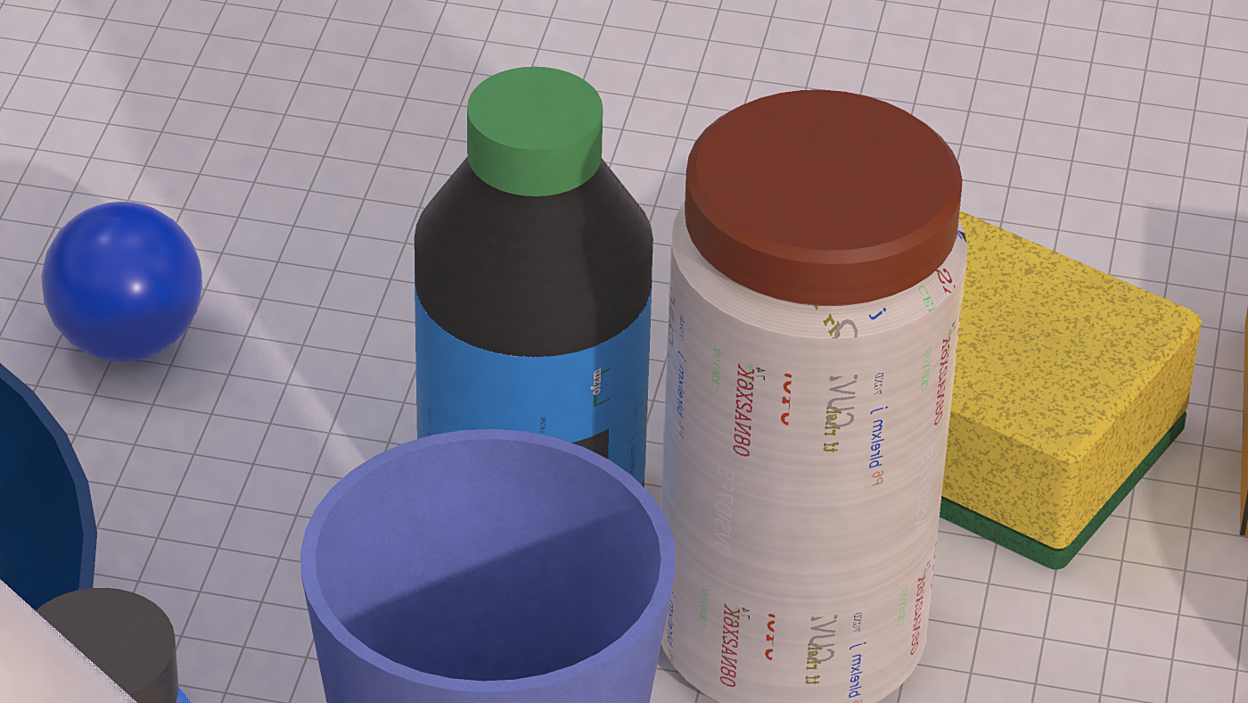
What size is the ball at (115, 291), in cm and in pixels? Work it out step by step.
True size ≈ 3.9 cm
Edges: (81, 350), (162, 212)
Size in pixels = √((162 − 81)² + (350 − 212)²) = 160 px
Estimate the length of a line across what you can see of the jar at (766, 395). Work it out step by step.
True size ≈ 6.2 cm
Edges: (665, 392), (951, 403)
Size in pixels = √((951 − 665)² + (403 − 392)²) = 286 px
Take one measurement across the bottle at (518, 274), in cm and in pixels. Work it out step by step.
True size ≈ 5.3 cm
Edges: (415, 271), (652, 279)
Size in pixels = √((652 − 415)² + (279 − 271)²) = 237 px
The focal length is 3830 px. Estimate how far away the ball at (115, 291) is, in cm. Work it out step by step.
Distance from the camera = focal length × true size / size in pixels = 3830 × 3.9 / 160 = 93.4 cm
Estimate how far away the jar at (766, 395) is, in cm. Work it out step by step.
Distance from the camera = focal length × true size / size in pixels = 3830 × 6.2 / 286 = 83.0 cm
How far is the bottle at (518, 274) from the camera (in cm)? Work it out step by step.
Distance from the camera = focal length × true size / size in pixels = 3830 × 5.3 / 237 = 85.6 cm
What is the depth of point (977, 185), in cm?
102.3
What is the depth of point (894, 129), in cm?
81.2
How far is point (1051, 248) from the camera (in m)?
1.00
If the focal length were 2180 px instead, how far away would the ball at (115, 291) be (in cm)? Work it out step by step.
Distance from the camera = focal length × true size / size in pixels = 2180 × 3.9 / 160 = 53.1 cm
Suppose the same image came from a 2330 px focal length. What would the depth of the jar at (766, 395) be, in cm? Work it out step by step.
Distance from the camera = focal length × true size / size in pixels = 2330 × 6.2 / 286 = 50.5 cm
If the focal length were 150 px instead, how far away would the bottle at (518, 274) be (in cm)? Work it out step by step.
Distance from the camera = focal length × true size / size in pixels = 150 × 5.3 / 237 = 3.4 cm
